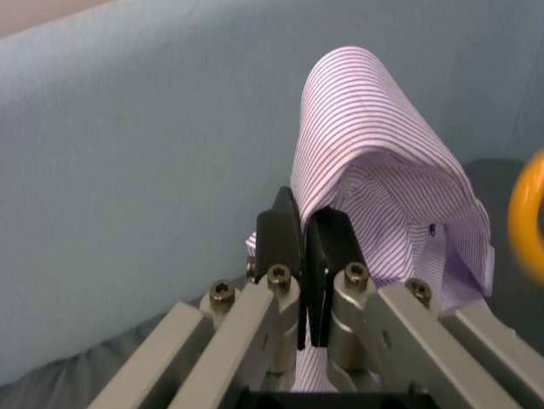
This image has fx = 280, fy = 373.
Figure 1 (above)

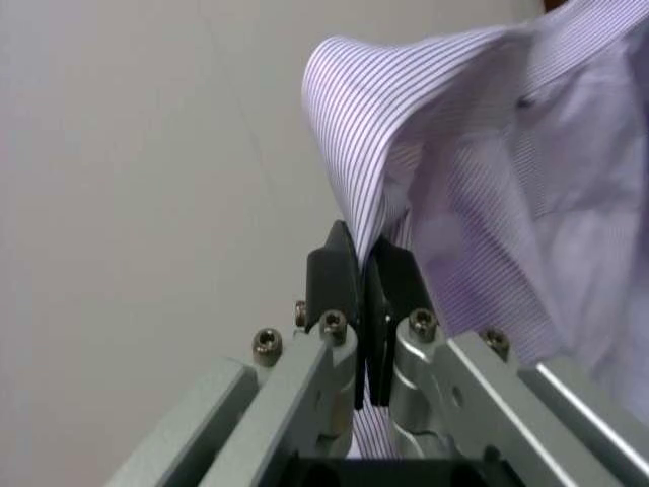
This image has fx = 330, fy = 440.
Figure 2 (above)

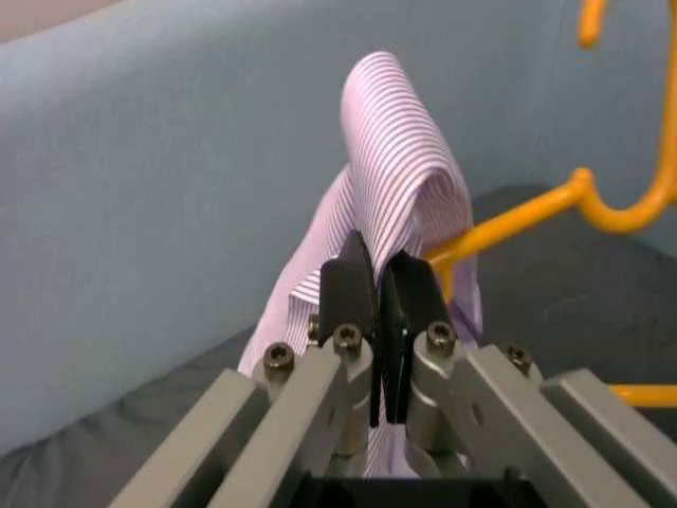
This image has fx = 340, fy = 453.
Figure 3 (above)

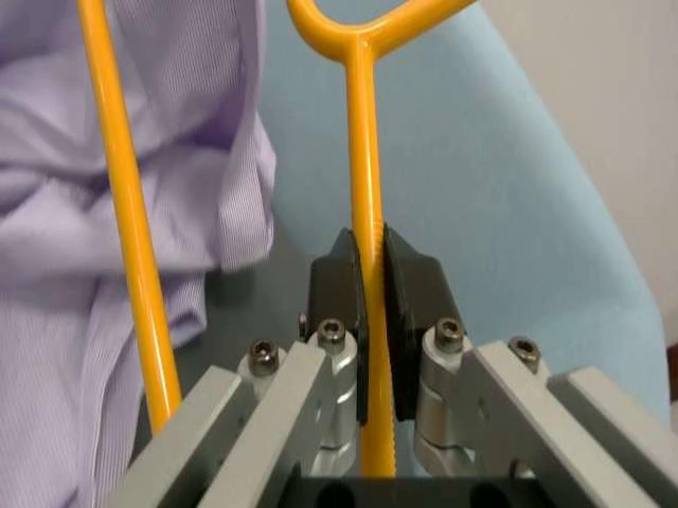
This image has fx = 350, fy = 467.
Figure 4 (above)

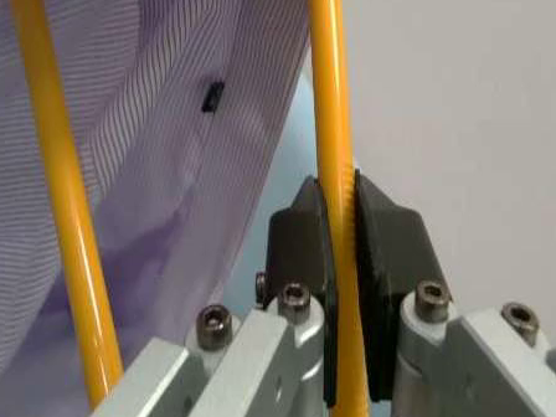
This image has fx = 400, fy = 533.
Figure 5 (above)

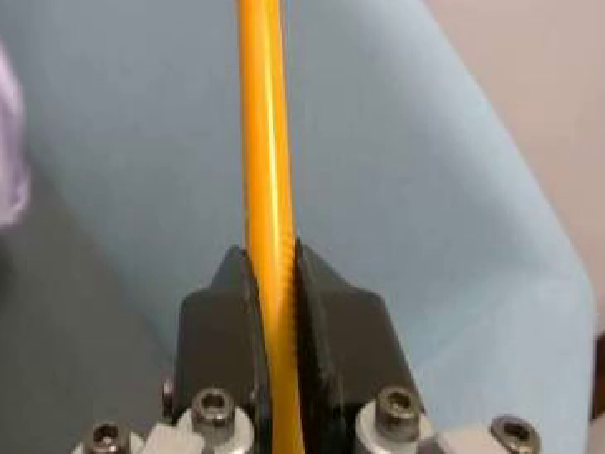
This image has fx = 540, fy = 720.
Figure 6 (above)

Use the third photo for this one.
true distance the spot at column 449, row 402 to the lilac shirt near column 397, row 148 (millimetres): 66
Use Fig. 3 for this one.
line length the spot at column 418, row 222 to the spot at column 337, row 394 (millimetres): 70
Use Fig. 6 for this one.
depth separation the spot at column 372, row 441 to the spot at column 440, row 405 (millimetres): 419
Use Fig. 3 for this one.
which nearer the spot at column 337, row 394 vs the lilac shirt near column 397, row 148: spot at column 337, row 394
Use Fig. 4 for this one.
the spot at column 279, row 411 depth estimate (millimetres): 66
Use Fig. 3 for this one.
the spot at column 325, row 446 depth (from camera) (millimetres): 76
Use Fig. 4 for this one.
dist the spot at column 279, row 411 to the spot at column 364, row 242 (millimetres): 69
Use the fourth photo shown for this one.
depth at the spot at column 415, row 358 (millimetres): 93
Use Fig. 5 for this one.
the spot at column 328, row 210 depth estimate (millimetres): 121
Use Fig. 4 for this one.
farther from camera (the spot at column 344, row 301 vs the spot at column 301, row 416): spot at column 344, row 301
